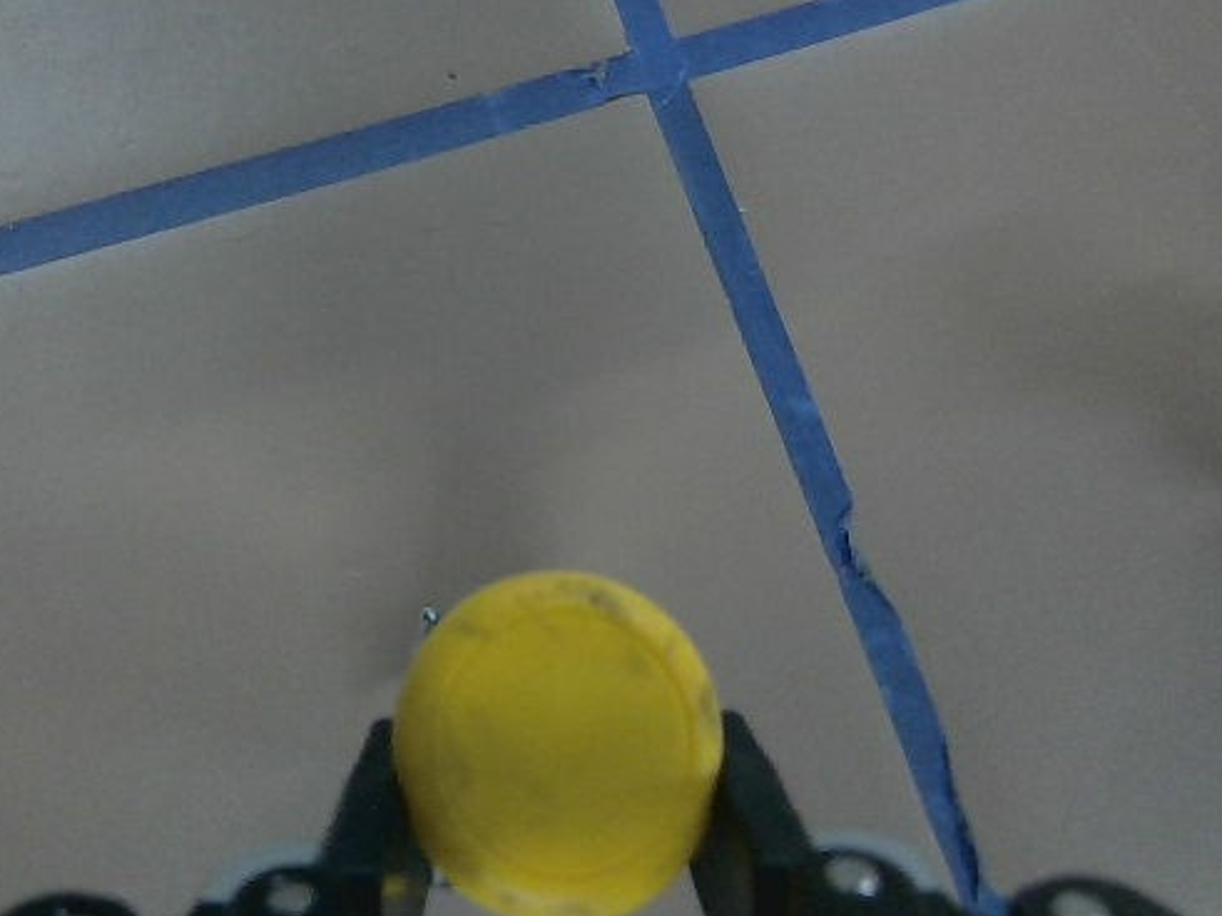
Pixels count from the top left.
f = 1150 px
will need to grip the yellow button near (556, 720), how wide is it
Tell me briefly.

For the yellow button near (556, 720), the width is 1.5 inches.

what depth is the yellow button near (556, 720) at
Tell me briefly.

From the viewpoint of this photo, the yellow button near (556, 720) is 5.3 inches away.

